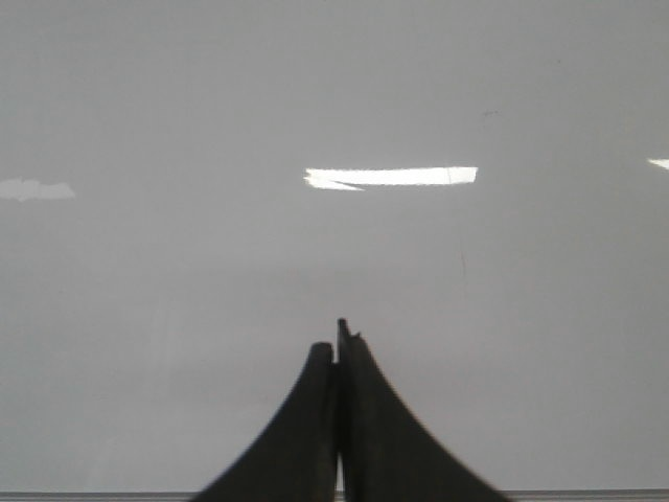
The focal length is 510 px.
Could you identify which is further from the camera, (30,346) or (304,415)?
(30,346)

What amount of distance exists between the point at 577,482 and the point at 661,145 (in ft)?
0.740

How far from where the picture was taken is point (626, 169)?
0.333 metres

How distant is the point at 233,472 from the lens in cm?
6.8

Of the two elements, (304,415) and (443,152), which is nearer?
(304,415)

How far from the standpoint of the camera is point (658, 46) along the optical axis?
1.077 ft

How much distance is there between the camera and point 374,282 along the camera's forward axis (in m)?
0.343

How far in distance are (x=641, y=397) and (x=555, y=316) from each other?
3.01 inches

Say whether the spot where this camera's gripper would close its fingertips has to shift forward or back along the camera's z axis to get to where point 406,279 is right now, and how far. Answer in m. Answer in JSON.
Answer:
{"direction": "forward", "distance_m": 0.225}

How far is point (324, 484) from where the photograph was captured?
0.066 m

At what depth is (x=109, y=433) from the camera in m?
0.358

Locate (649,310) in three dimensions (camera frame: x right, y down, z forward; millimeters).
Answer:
(206, 46, 336)

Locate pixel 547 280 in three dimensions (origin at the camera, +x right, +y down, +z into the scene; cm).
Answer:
(14.1, 2.7, 33.8)

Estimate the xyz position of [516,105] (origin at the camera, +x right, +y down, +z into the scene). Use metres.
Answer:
(0.120, -0.086, 0.334)

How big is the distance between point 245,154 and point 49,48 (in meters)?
0.146

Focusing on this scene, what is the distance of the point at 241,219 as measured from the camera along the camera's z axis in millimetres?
344

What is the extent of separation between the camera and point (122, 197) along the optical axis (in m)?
0.346

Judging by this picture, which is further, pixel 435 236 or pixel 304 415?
pixel 435 236

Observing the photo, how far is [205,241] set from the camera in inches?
13.61

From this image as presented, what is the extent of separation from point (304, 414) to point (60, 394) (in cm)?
33.8

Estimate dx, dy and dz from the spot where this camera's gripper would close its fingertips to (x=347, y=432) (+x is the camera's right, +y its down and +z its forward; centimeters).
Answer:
(0.0, 0.0, -3.0)

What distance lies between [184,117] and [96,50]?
7.2cm

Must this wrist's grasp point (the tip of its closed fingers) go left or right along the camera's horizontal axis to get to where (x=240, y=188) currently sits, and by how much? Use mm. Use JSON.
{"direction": "left", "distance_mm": 63}

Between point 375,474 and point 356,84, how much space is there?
0.301 metres

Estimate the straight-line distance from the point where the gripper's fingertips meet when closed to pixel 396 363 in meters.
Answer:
0.238
